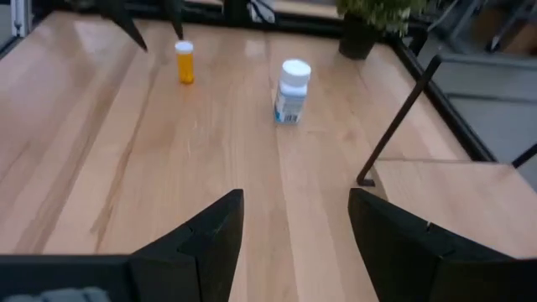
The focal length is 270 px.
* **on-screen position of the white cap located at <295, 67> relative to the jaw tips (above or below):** Above.
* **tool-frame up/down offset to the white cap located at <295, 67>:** 3.6 centimeters up.
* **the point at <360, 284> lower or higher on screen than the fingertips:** Lower.
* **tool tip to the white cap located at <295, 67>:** 28.4 centimeters.
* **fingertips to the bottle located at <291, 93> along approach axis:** 27.4 centimeters.
